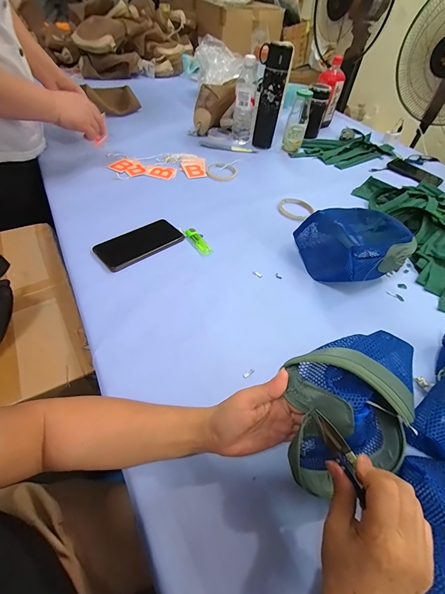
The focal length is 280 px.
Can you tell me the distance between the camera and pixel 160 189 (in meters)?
0.72

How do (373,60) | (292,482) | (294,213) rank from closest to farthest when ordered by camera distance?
1. (292,482)
2. (294,213)
3. (373,60)

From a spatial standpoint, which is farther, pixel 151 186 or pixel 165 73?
pixel 165 73

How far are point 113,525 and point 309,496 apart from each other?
264 mm

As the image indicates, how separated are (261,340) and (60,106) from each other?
690 mm

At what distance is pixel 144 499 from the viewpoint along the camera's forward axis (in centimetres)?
31.1

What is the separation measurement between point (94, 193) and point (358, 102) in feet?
6.60

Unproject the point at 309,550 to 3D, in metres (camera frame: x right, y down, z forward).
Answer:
(0.089, 0.260, 0.292)

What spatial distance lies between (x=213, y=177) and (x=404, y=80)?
1026mm

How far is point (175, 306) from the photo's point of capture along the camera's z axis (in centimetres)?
48.0

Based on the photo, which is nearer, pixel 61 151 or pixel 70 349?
pixel 70 349

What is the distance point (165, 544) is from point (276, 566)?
4.47 inches

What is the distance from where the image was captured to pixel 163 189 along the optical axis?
72.1 centimetres

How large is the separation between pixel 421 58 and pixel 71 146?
4.459 feet

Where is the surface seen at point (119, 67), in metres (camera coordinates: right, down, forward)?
(-0.450, -1.000, 1.242)

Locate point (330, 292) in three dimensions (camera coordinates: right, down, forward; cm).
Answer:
(20.5, -0.9, 54.2)

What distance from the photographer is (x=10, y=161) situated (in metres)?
0.67

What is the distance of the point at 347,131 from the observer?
1.03 meters

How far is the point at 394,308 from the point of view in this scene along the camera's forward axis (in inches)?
20.97

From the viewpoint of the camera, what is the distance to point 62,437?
0.30 meters

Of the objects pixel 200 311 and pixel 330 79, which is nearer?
pixel 200 311

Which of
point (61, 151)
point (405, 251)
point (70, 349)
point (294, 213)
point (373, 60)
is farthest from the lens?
point (373, 60)

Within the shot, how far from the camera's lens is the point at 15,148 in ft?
2.19
